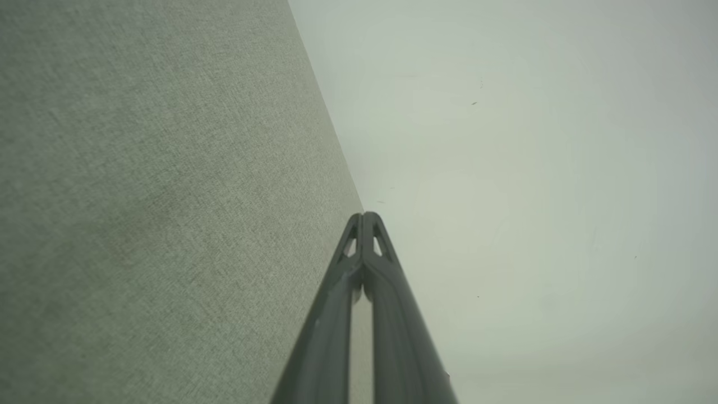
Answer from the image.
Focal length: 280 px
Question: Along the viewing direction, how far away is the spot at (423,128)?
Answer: The camera is 17.4in from the spot at (423,128).

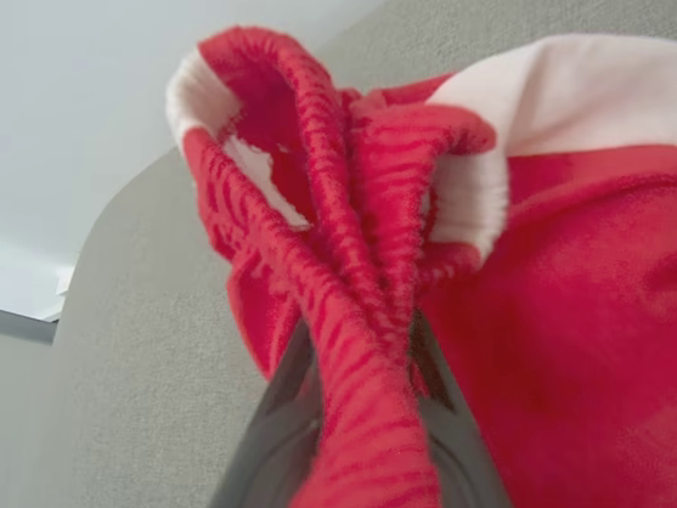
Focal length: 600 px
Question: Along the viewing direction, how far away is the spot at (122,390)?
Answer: The camera is 17.6in from the spot at (122,390).

